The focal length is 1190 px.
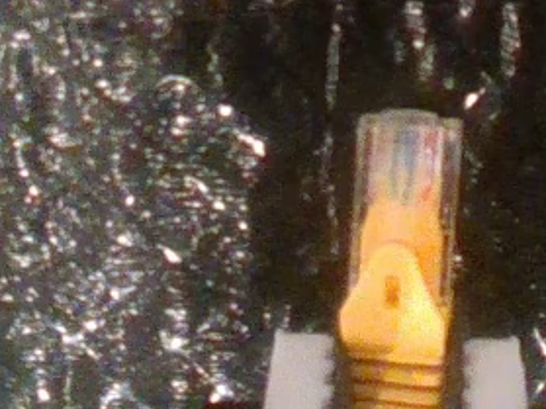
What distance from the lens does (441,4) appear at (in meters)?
0.137

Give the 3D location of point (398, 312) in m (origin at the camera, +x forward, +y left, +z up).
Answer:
(0.135, -0.014, -0.012)

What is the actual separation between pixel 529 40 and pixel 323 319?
0.046 metres

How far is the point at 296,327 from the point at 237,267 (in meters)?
0.011

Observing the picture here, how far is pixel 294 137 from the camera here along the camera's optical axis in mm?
147

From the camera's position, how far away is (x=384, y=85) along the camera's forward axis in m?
0.142

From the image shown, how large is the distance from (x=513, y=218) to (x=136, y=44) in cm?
5.1

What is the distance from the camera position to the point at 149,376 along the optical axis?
16.3cm

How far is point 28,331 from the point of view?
0.536ft

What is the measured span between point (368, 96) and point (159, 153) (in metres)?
0.027

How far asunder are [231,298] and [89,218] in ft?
0.068

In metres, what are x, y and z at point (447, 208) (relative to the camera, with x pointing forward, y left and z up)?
(0.139, -0.020, -0.001)

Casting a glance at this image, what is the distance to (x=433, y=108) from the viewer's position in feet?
0.467

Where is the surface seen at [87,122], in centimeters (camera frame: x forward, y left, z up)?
(15.0, 2.3, 1.0)

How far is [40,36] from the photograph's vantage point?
0.146 m

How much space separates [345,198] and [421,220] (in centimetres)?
1.5

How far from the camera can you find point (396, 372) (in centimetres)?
13.6

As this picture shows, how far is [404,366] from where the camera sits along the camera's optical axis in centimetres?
13.5
